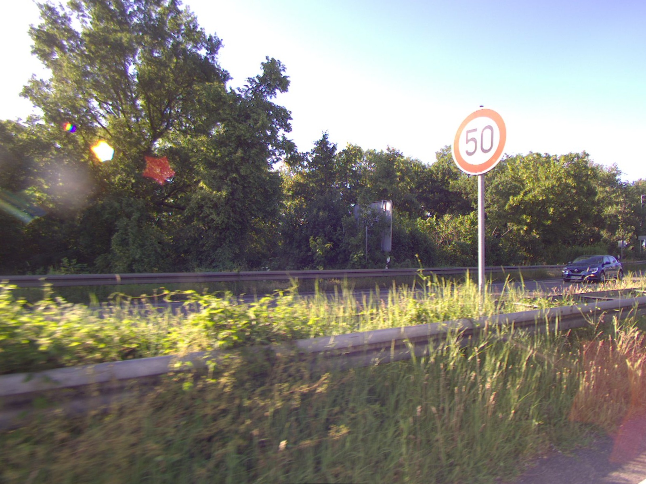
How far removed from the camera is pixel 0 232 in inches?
915

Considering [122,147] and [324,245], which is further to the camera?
[122,147]

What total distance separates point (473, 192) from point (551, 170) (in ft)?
72.6

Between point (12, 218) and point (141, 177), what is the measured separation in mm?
8354

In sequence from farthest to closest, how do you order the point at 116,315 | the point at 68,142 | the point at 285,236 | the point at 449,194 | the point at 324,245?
the point at 449,194
the point at 68,142
the point at 285,236
the point at 324,245
the point at 116,315

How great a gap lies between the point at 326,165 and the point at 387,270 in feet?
98.6

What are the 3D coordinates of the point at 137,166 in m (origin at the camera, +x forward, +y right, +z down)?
(23.56, -10.91, -4.29)

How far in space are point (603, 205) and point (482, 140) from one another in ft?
148

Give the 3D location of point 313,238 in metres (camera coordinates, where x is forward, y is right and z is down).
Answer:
(18.71, -0.47, -0.13)

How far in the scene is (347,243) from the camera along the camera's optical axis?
1770 centimetres

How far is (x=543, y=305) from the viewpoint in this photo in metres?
4.71

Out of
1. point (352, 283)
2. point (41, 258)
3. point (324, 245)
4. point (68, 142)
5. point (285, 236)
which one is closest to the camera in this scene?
point (352, 283)

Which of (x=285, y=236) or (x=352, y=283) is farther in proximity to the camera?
(x=285, y=236)

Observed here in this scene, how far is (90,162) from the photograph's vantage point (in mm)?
23595

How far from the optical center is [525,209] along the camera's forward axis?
106 ft

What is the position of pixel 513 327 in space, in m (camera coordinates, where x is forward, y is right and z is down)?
(4.42, 2.13, 0.92)

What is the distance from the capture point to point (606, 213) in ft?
138

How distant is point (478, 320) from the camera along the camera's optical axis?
4214mm

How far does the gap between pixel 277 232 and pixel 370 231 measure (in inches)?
181

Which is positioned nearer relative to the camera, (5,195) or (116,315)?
(116,315)

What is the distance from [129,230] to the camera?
63.9ft

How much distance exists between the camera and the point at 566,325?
5.36m

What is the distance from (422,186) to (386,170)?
17854 millimetres
